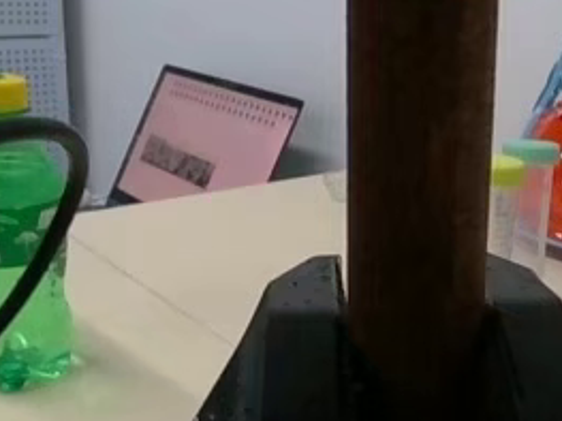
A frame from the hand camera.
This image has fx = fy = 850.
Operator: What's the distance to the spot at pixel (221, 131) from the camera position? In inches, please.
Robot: Roughly 45.5 inches from the viewpoint.
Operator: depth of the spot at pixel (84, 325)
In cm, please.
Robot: The depth is 53.2 centimetres.
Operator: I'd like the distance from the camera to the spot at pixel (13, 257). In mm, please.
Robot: The spot at pixel (13, 257) sits about 427 millimetres away.
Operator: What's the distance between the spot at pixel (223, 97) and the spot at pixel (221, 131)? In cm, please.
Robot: Just about 5.3 centimetres.
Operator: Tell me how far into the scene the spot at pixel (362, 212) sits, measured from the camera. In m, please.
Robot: 0.072 metres or so.
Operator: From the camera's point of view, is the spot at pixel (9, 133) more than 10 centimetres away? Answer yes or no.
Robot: Yes
